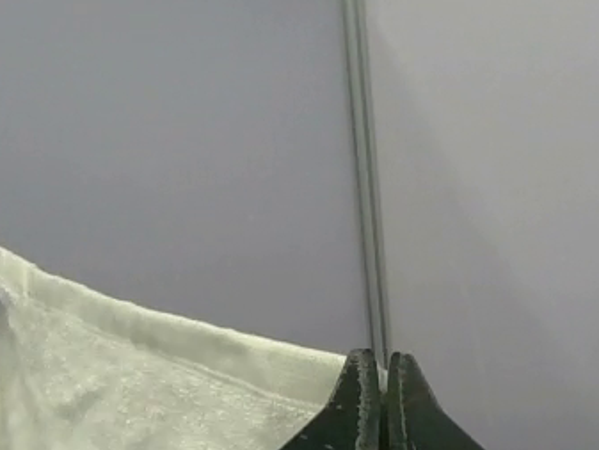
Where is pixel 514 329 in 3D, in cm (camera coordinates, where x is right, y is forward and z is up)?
(31.1, 97.3, -15.2)

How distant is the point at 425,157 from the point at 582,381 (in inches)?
16.15

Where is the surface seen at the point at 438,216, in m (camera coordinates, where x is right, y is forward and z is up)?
(0.216, 1.069, 0.014)

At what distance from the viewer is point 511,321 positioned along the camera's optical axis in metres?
0.977

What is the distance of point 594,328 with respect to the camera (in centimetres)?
86.6

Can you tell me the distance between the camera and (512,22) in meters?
0.927

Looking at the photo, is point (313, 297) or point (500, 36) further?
point (313, 297)

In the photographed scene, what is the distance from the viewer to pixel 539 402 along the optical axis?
953 mm

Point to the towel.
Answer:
[139, 397]

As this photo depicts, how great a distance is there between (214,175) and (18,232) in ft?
0.898

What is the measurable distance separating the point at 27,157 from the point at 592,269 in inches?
28.81

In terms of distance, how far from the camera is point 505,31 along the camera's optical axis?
3.073 ft

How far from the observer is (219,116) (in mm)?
1056

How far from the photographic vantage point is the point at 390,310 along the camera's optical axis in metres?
1.185

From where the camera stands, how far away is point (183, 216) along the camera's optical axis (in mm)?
1026

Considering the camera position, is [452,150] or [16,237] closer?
[16,237]

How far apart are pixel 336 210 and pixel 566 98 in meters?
0.425
